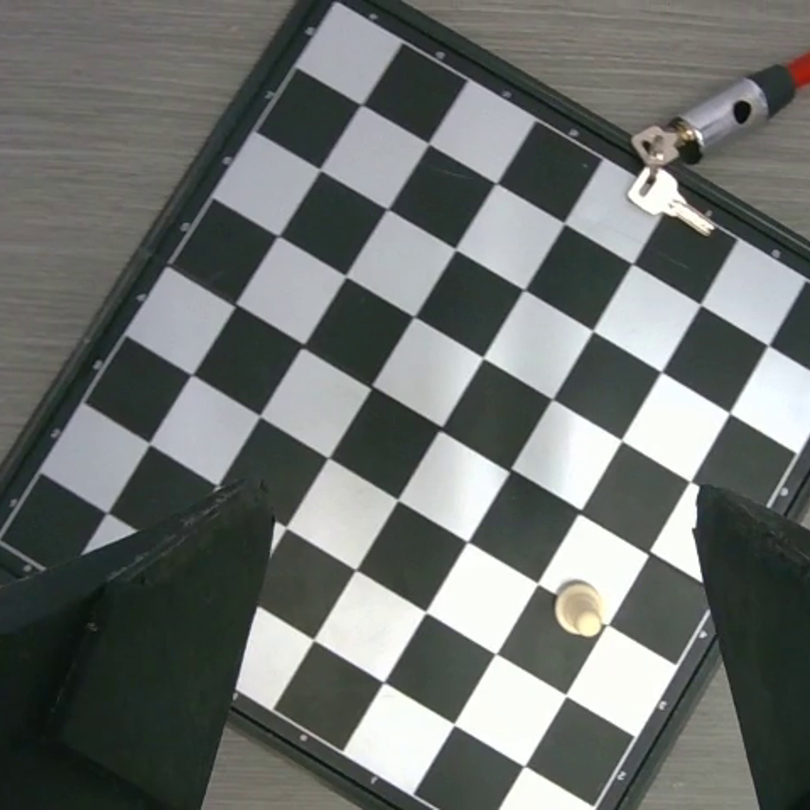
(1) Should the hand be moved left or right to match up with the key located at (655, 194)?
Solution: right
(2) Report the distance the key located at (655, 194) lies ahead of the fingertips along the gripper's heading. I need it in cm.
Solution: 19.8
